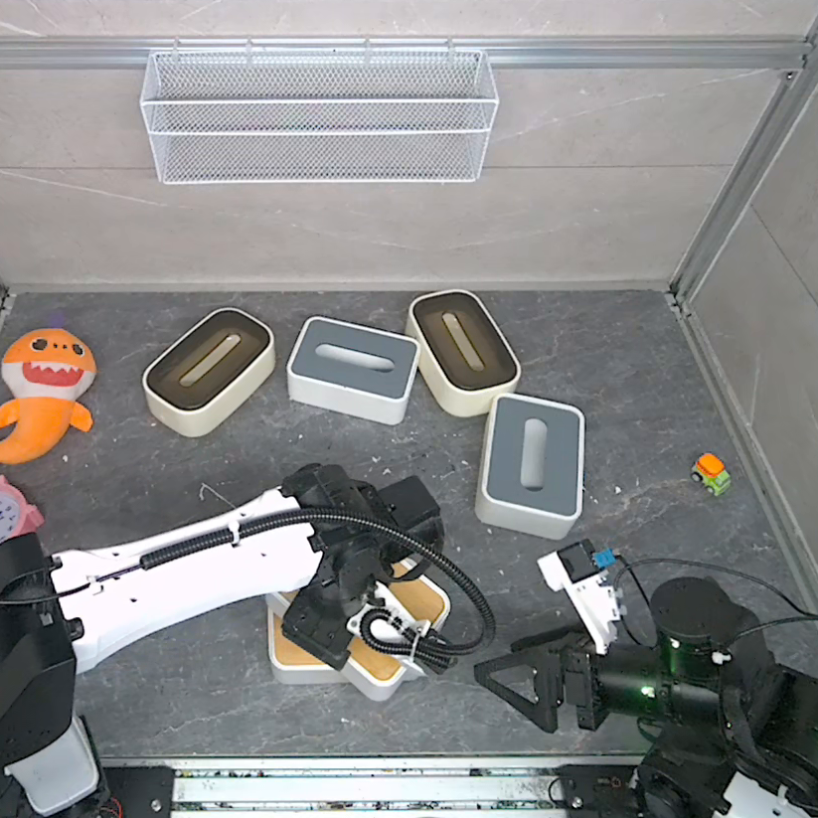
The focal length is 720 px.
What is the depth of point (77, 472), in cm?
100.8
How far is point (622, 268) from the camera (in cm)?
124.9
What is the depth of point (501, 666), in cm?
63.1
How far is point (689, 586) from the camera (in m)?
0.566
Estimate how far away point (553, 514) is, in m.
0.901
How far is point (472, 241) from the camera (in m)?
1.204
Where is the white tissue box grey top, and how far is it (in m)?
(535, 455), 0.998 m
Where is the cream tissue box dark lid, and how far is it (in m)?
(195, 385), 1.025 m
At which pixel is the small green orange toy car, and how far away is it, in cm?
(712, 471), 98.1 cm
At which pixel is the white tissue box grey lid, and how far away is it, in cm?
(371, 370), 104.9 cm
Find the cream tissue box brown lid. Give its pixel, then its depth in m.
(467, 360), 1.060 m
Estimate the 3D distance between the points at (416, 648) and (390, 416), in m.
0.457
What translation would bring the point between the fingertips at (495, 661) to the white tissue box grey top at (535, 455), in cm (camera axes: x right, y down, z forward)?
13.5, -15.1, 31.0
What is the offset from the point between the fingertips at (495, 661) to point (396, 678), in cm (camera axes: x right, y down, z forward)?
-9.0, 3.2, 3.6
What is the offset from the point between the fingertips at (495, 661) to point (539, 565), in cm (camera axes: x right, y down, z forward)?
3.3, -9.9, -2.6
